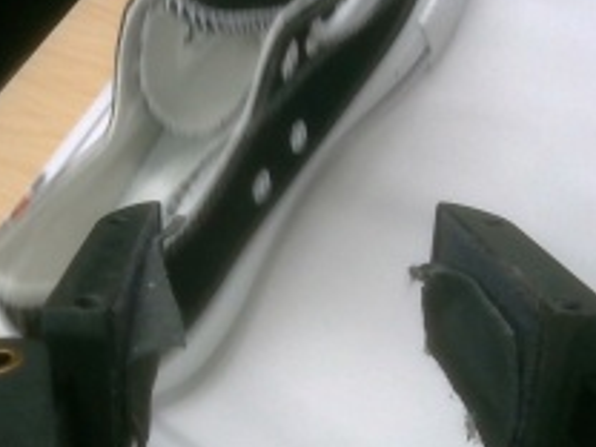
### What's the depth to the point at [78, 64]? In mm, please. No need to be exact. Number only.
565

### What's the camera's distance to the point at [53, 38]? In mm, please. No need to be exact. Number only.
593

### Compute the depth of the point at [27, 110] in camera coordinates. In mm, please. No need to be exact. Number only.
559

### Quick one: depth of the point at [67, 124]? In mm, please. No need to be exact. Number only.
537

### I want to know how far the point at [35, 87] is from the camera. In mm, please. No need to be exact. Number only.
570

